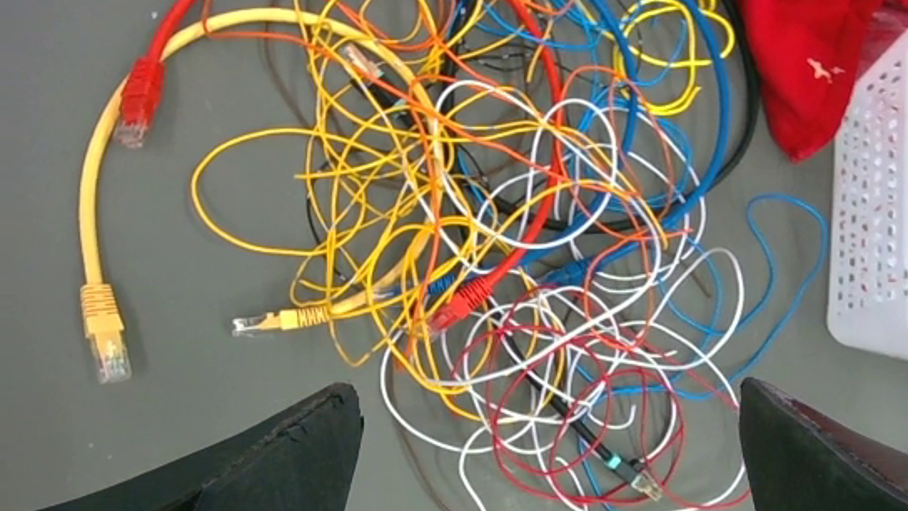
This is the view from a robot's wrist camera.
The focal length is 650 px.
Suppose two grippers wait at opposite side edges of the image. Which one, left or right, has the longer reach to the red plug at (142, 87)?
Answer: right
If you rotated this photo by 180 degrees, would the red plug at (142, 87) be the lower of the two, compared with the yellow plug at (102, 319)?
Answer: yes
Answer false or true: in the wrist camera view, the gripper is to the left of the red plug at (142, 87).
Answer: false
